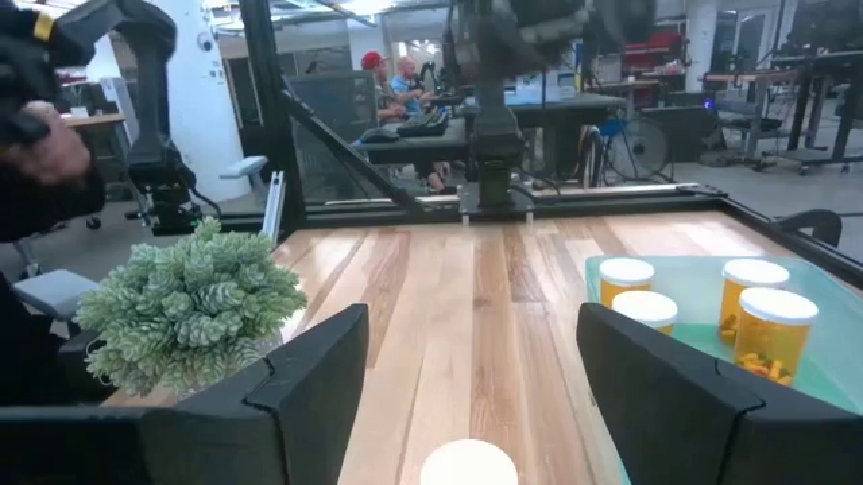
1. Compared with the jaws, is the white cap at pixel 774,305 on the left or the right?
Aligning the TCP with the white cap at pixel 774,305 requires a shift to the right.
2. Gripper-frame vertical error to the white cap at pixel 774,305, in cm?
For the arm to point straight at the white cap at pixel 774,305, its up/down shift in the gripper frame is 9.7 centimetres down.
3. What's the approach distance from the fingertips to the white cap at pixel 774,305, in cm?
Along the tool axis, the white cap at pixel 774,305 sits beyond the tool tip by 18.5 centimetres.
